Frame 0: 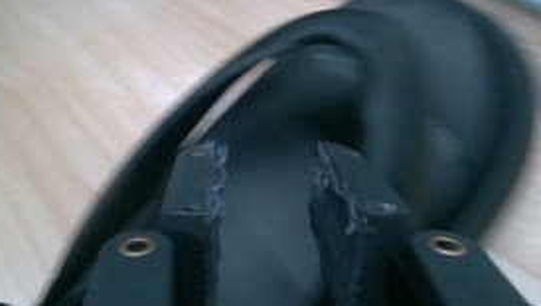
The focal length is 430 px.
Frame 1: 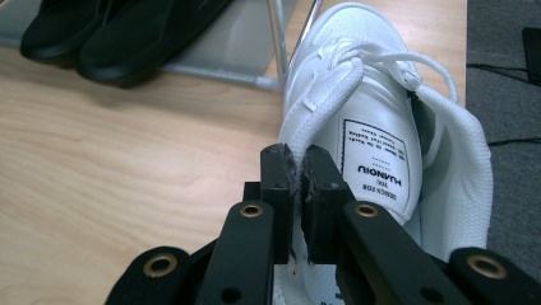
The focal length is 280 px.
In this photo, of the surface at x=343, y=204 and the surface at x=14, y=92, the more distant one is the surface at x=14, y=92.
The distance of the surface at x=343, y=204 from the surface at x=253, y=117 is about 19 cm.
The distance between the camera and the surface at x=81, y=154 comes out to 26 cm.
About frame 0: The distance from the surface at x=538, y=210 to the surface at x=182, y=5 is 21 cm.
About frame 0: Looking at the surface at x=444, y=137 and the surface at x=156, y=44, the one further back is the surface at x=156, y=44.
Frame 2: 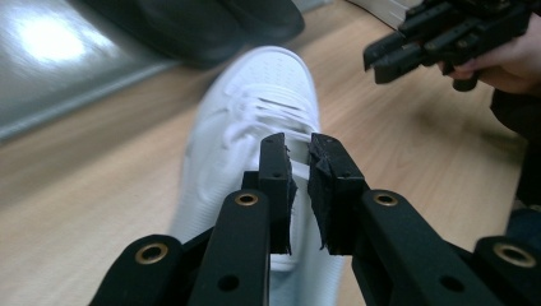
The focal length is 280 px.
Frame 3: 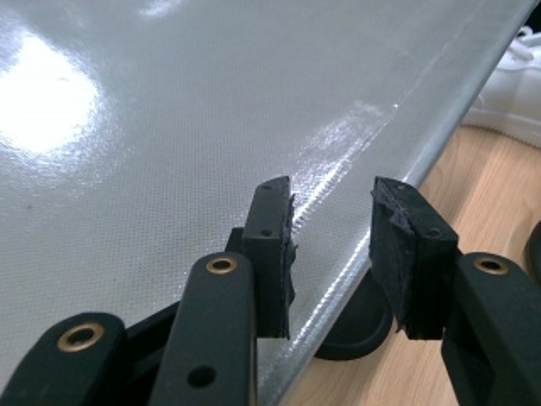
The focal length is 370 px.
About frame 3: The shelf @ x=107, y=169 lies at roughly 16 cm from the camera.
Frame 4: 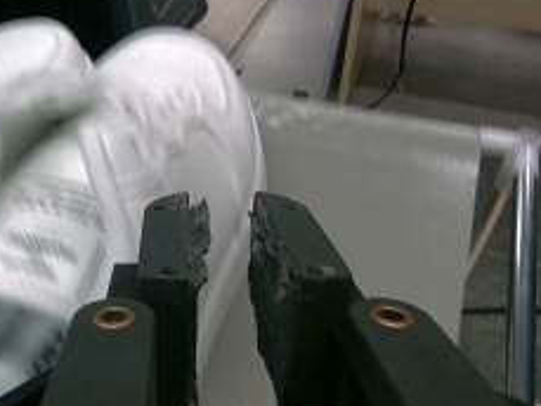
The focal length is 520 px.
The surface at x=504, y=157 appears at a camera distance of 27 cm.
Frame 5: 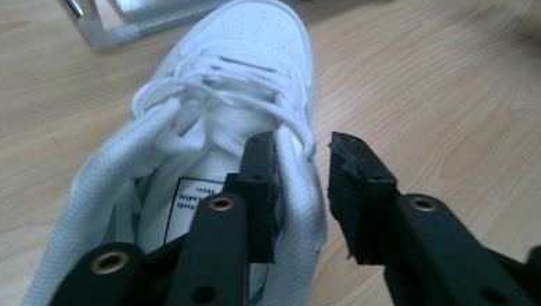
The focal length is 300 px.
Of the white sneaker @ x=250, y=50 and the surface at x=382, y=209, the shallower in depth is the surface at x=382, y=209.
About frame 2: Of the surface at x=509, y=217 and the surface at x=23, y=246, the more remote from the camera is the surface at x=509, y=217.
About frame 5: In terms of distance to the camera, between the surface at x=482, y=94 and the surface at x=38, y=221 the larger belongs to the surface at x=482, y=94.
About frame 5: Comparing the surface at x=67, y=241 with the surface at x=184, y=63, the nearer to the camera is the surface at x=67, y=241.
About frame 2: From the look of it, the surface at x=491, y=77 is 30 cm from the camera.
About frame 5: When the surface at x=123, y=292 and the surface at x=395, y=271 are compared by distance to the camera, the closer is the surface at x=123, y=292.
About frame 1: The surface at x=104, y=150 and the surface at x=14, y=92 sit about 16 cm from each other.
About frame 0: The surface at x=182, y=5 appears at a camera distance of 26 cm.
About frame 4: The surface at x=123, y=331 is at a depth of 7 cm.
